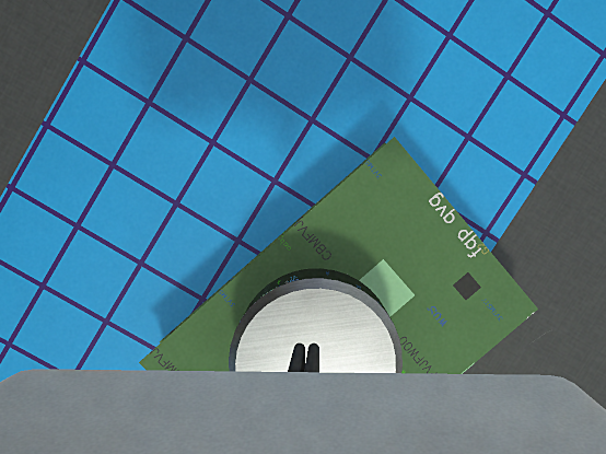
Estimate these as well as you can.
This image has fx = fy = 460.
Input: camera to the book at x=388, y=256 longer than camera to pixel x=584, y=358?
A. No B. Yes
Output: A
Input: Which is the more distant of the can at x=319, y=319 and pixel x=74, y=127?
A. the can at x=319, y=319 B. pixel x=74, y=127
Output: B
Input: Could you estimate how far pixel x=512, y=51 is from the camera?
A. 26.8 cm B. 58.2 cm C. 126.5 cm
Output: A
